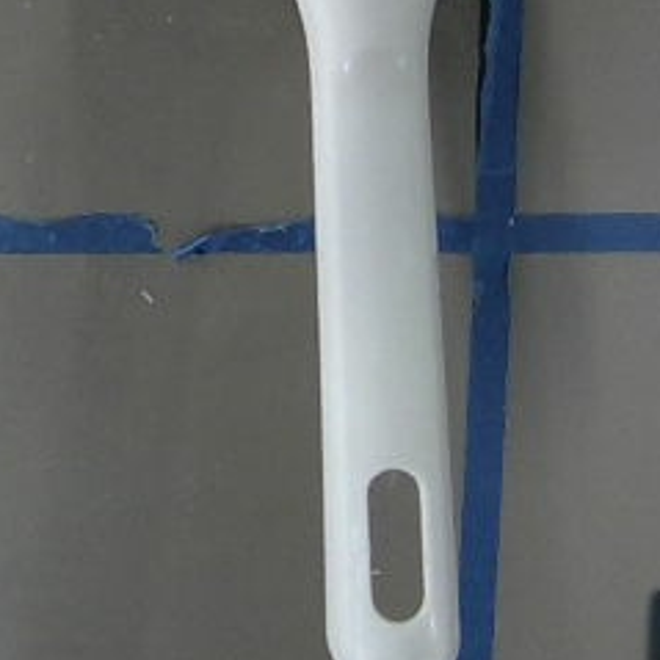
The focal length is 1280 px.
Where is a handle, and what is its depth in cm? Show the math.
Pixel: (385, 423)
Edge pixels: (321, 368), (443, 364)
Span in the image = √((443 − 321)² + (368 − 364)²) = 122 px
Actual span ≈ 2.3 cm
Distance from the camera = focal length × actual span ÷ span in the image = 1280 × 2.3 ÷ 122 = 24.1 cm
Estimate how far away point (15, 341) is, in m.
0.319
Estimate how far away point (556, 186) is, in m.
0.314
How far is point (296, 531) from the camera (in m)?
0.328
